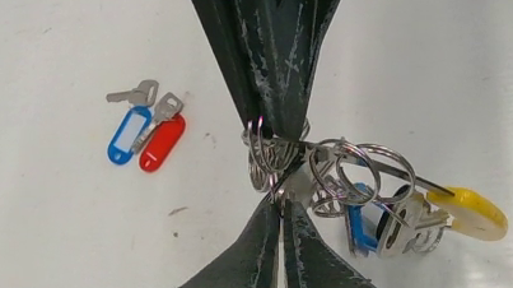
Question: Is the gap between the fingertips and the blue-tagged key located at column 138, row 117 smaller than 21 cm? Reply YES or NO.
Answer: NO.

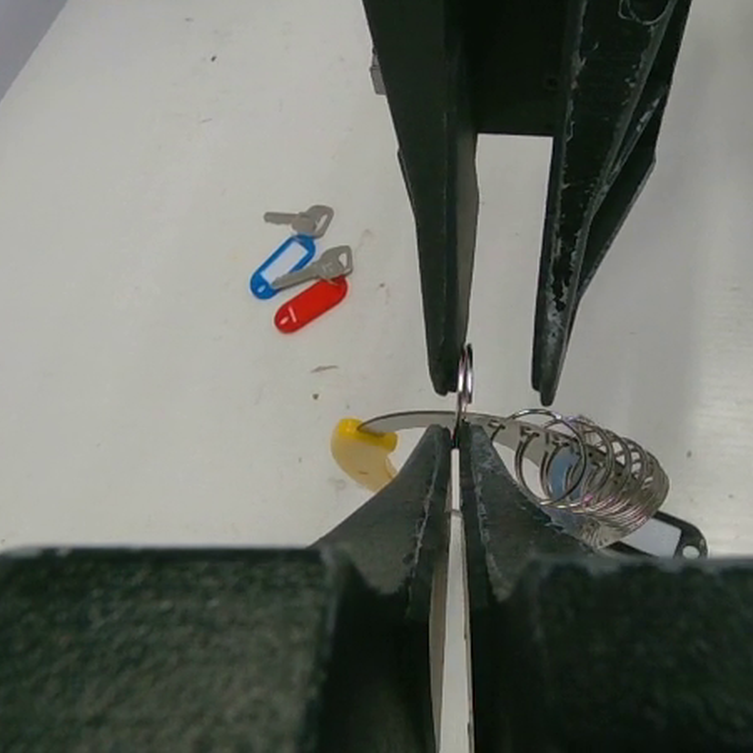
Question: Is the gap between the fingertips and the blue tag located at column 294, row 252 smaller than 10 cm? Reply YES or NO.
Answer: NO.

